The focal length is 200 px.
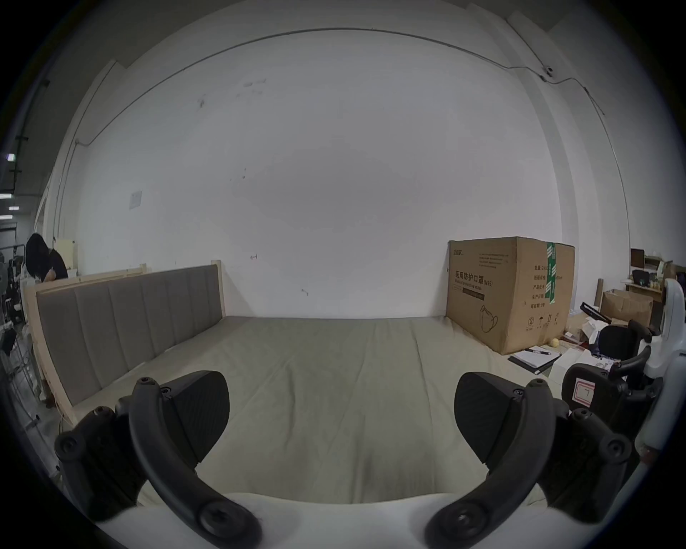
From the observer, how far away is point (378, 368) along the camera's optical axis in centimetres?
66.6

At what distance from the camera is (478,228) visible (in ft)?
3.943

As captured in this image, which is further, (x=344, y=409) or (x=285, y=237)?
(x=285, y=237)

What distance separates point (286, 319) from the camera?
1206 mm

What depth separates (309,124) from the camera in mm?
1125

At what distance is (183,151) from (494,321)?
2387mm

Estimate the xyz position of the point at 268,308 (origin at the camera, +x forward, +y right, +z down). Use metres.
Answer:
(1.260, -0.491, 0.218)

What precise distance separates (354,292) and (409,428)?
912 mm

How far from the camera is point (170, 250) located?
1204 millimetres

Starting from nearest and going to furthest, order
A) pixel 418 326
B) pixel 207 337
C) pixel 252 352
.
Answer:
pixel 252 352, pixel 207 337, pixel 418 326

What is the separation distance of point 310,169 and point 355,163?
0.287m

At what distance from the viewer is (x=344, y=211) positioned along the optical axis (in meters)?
1.194

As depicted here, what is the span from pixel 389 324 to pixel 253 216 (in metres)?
1.071

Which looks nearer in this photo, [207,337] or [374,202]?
[207,337]

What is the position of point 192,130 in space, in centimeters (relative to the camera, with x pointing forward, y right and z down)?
(109.8, -126.4, -121.4)

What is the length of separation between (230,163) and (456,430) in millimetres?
1763

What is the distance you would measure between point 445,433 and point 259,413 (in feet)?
1.517

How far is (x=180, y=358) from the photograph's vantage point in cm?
61.8

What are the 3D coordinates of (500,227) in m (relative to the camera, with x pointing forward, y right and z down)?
(1.198, 1.176, -0.359)

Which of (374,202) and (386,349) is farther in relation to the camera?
(374,202)

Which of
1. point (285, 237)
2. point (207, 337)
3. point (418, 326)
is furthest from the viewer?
point (285, 237)

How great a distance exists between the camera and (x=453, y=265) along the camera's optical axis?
1.169m

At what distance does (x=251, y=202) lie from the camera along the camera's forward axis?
118.3cm
